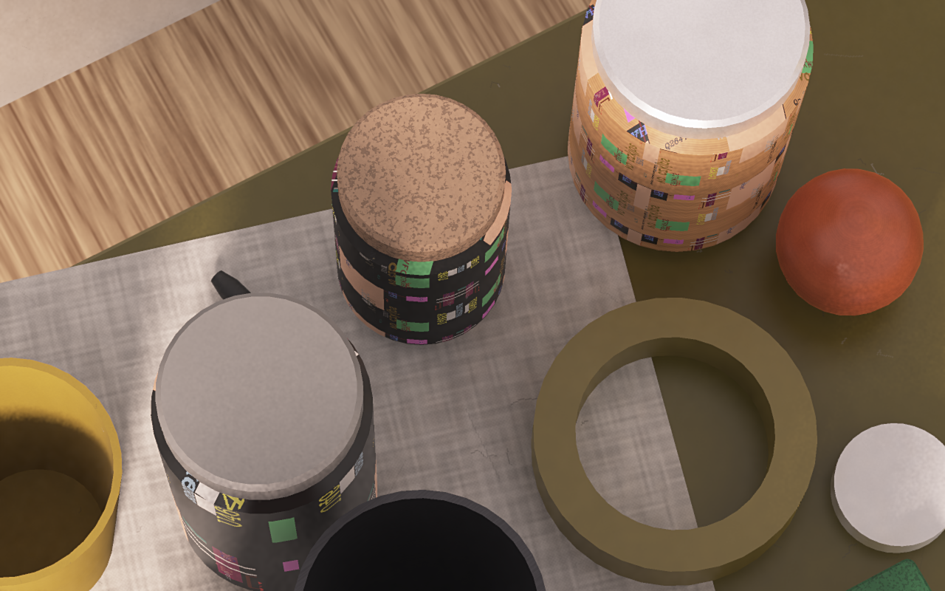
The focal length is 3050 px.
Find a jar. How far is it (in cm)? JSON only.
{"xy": [263, 434], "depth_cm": 102.5}
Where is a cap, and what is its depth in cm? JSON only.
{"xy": [891, 487], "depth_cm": 116.6}
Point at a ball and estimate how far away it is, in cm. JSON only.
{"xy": [849, 241], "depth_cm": 115.0}
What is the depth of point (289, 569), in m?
1.120
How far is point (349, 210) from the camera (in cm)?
109.3
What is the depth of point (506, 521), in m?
1.171
